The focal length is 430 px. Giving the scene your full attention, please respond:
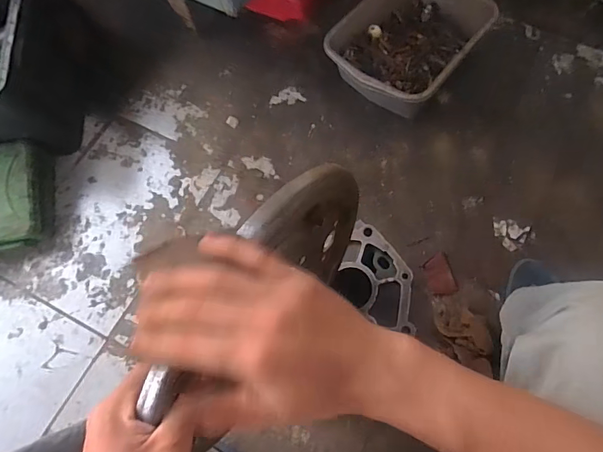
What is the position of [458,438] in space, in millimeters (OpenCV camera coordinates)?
(94, 126, 245)

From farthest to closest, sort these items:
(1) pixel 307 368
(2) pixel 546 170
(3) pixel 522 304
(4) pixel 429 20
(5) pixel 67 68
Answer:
(5) pixel 67 68, (4) pixel 429 20, (2) pixel 546 170, (3) pixel 522 304, (1) pixel 307 368

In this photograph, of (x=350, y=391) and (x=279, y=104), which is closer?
(x=350, y=391)

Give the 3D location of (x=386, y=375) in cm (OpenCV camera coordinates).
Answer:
(5.2, 9.0, 25.4)

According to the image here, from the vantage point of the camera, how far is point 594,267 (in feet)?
2.476

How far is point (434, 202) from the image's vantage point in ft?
2.823

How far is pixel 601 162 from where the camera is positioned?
816mm

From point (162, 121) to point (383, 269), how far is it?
67.8cm

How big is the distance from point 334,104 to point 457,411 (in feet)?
2.686

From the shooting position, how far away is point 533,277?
0.769m

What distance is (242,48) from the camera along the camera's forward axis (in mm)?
1053

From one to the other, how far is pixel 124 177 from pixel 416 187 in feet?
2.076

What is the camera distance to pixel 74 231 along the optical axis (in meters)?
0.972

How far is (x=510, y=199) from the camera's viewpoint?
824 millimetres

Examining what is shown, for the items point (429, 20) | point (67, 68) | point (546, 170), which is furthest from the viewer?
point (67, 68)

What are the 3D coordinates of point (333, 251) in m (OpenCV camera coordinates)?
(0.042, 0.031, 0.522)

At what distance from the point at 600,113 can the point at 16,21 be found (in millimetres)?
1195

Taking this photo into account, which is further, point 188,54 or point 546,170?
point 188,54

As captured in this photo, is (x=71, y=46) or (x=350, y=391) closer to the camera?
(x=350, y=391)

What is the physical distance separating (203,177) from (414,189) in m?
0.457

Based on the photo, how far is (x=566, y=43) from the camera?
0.921 m

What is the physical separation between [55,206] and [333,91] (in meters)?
0.642

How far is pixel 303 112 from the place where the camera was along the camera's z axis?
38.32 inches
